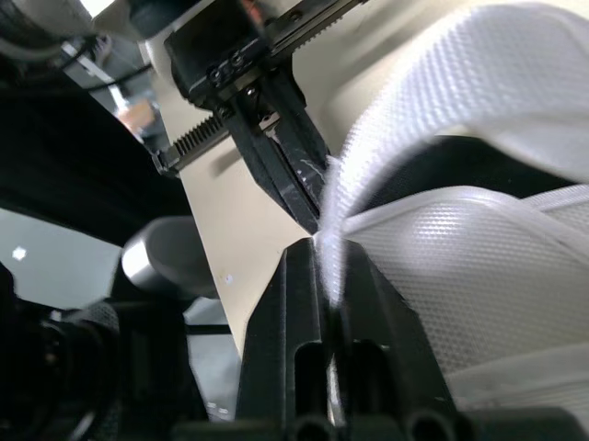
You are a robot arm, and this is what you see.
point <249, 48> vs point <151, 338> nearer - point <249, 48>
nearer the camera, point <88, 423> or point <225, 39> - point <225, 39>
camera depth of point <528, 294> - 8.8 cm
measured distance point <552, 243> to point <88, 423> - 28.7 cm
